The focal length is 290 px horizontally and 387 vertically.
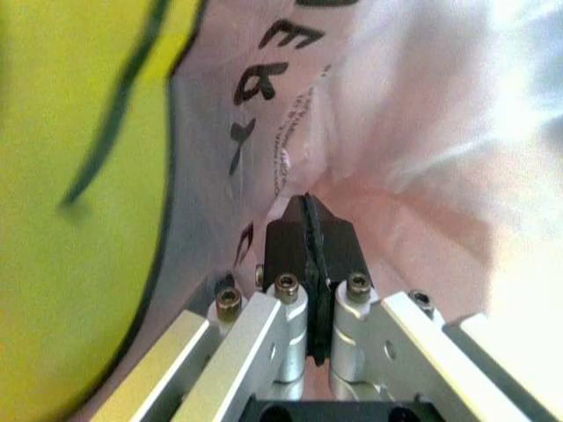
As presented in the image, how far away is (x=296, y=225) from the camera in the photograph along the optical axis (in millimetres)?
116

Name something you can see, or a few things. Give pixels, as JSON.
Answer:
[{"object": "garbage bag", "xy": [369, 141]}]
